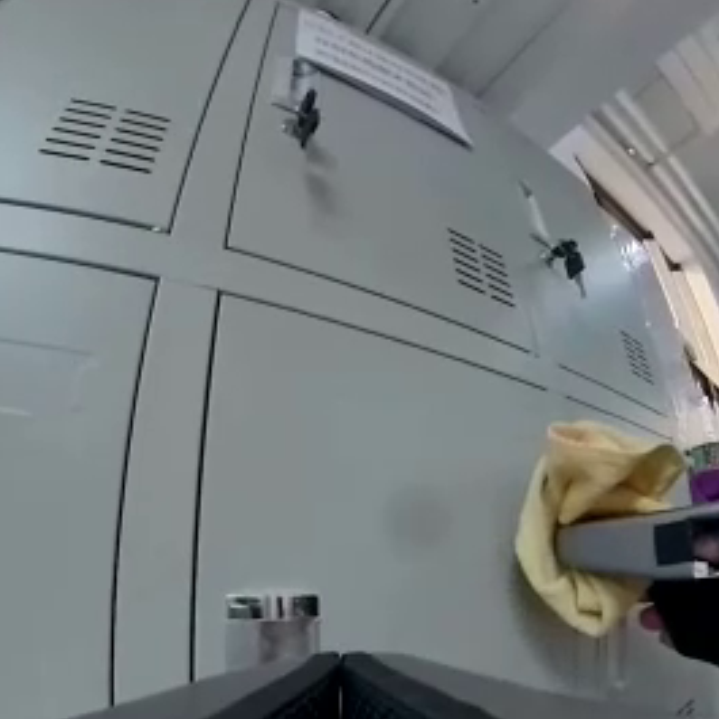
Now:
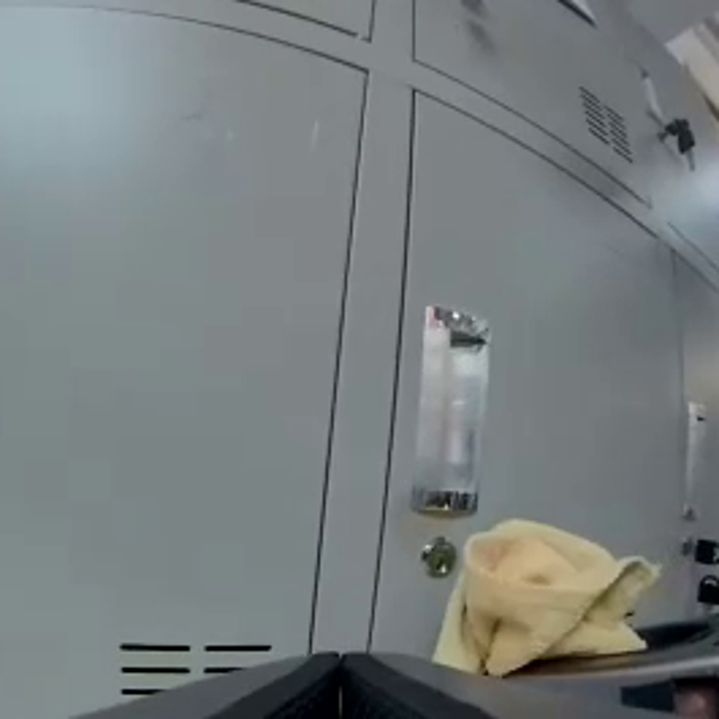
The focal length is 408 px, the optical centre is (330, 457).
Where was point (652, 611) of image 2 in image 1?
out of view
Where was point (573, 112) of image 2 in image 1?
[438, 264]
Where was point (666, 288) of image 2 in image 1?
hidden
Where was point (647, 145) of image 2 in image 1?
[531, 275]
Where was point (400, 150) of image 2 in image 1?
[192, 379]
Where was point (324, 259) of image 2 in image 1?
[85, 554]
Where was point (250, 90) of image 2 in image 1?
[7, 332]
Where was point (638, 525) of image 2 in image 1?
out of view
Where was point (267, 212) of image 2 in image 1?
[14, 504]
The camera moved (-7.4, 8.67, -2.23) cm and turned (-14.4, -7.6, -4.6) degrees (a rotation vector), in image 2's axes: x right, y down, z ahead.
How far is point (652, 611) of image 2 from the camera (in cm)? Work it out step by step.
Same point in image 1: out of view, so can't triangulate
Depth by eye ≈ 28.8 cm
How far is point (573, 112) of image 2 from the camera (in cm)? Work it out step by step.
Same point in image 1: (438, 264)
Lens distortion: too large to triangulate
Depth by eye ≈ 25.5 cm
